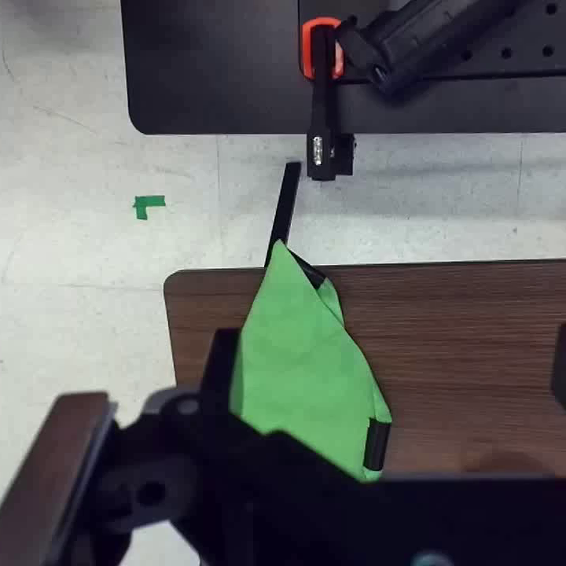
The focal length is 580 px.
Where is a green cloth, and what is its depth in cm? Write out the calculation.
Pixel: (305, 391)
Edge pixels: (241, 331), (375, 381)
Apparent size = sqrt((375 - 241)^2 + (381 - 331)^2) = 143 px
Actual size ≈ 13.1 cm
Distance from the camera = focal length * actual size / apparent size = 580 * 13.1 / 143 = 53.1 cm
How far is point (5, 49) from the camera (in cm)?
124.9
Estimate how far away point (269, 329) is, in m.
0.52
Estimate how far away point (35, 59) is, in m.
1.24
